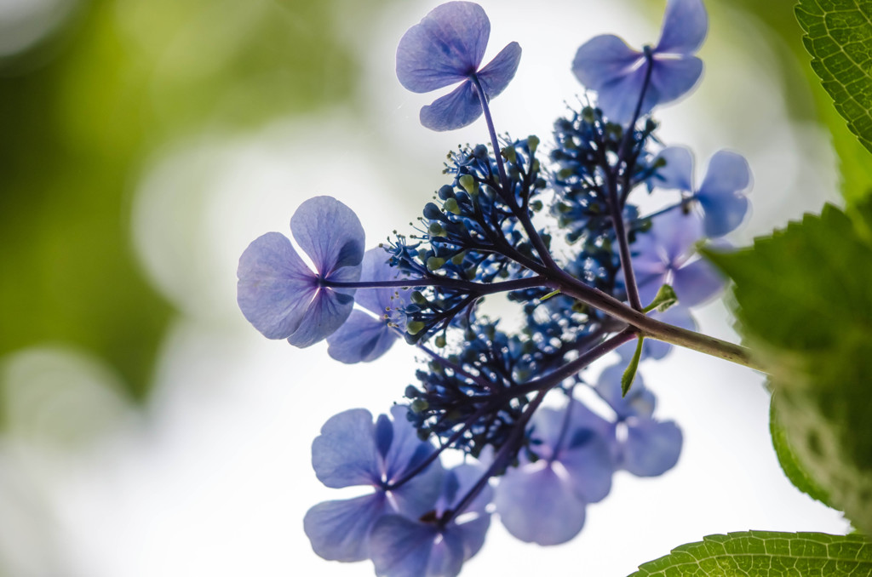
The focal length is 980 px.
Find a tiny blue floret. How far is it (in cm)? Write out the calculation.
Pixel: (367, 467)
Opposite edges: (325, 557), (405, 408)
Apparent size = √((405 - 325)² + (557 - 408)²) = 169 px
True size ≈ 3.3 cm
Distance from the camera = focal length × true size / apparent size = 980 × 3.3 / 169 = 19.1 cm
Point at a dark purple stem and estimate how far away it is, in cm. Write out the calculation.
Pixel: (617, 203)
Opposite edges: (630, 305), (646, 46)
Apparent size = √((646 - 630)² + (305 - 46)²) = 259 px
True size ≈ 5.0 cm
Distance from the camera = focal length × true size / apparent size = 980 × 5.0 / 259 = 18.9 cm
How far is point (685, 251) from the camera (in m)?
0.23
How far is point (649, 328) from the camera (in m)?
0.16
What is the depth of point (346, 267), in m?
0.17
